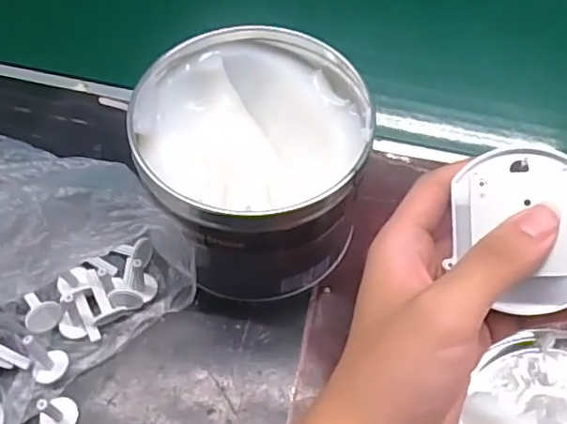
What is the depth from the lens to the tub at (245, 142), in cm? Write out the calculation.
Opposite edges: (250, 25), (250, 300)
Real span across the line of sight ≈ 16.4 cm
Span in the image = 300 − 25 = 275 px
Focal length ≈ 590 px
Distance = focal length × real span ÷ span in the image = 590 × 16.4 ÷ 275 = 35.2 cm
